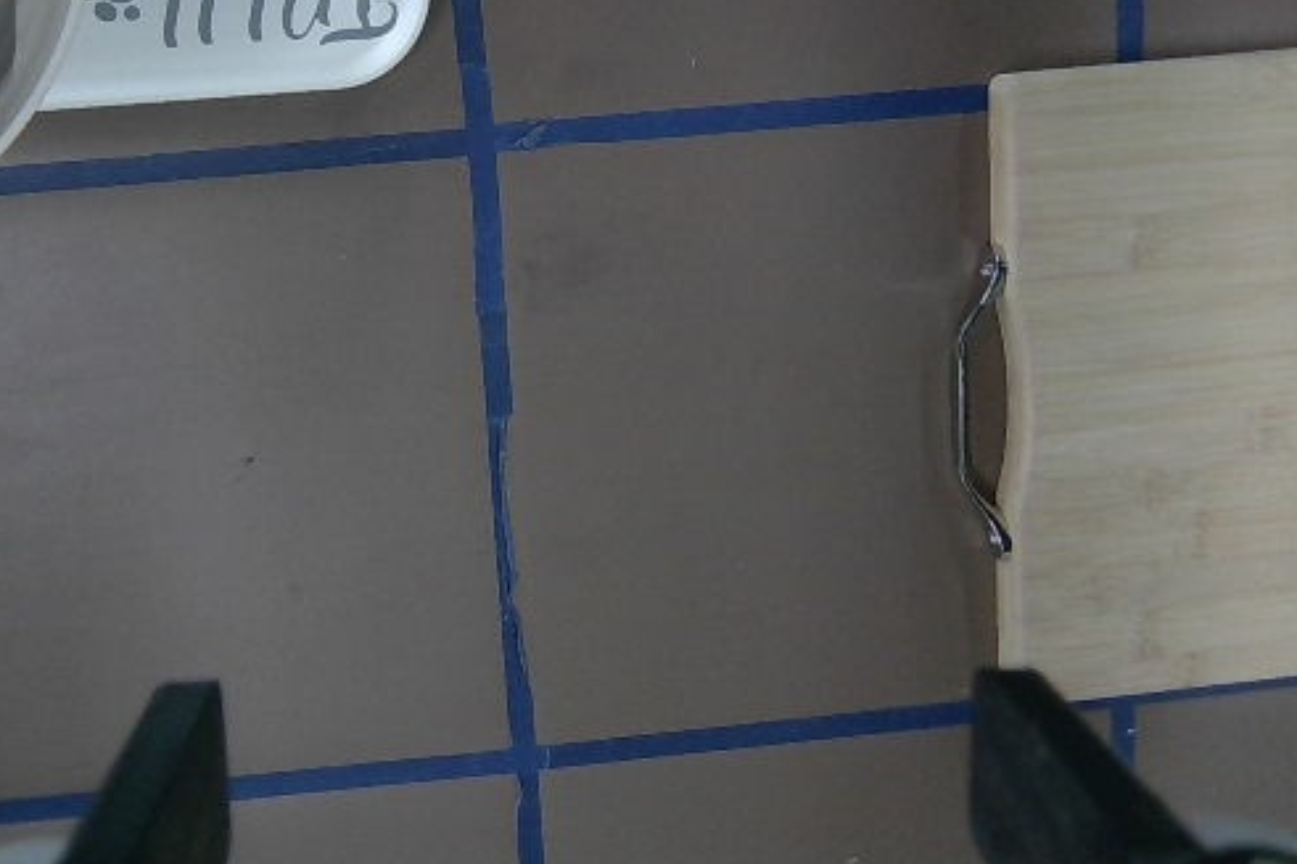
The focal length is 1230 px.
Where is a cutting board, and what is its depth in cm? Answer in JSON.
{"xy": [1166, 191], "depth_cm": 43.8}
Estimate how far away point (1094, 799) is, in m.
0.115
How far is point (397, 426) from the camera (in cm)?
45.1
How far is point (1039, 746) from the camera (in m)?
0.127
